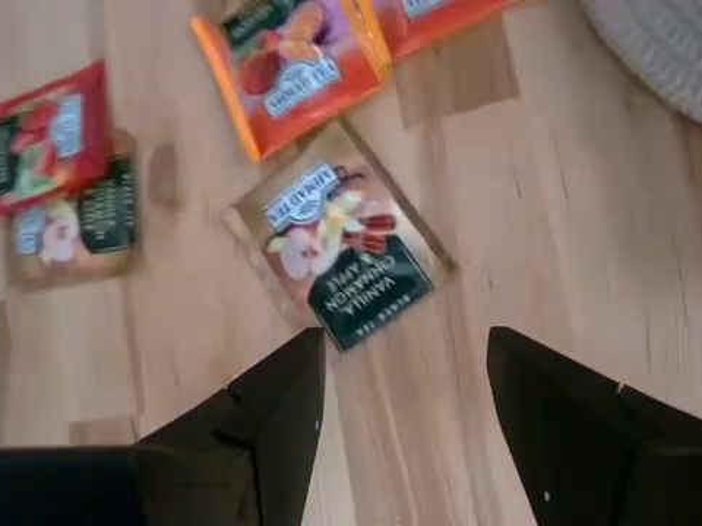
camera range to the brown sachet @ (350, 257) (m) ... 0.180
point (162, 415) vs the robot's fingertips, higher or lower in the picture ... lower
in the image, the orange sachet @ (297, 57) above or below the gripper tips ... above
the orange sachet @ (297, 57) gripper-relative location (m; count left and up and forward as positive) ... (0.040, 0.066, 0.111)
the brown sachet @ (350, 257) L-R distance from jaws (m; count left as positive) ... 0.018
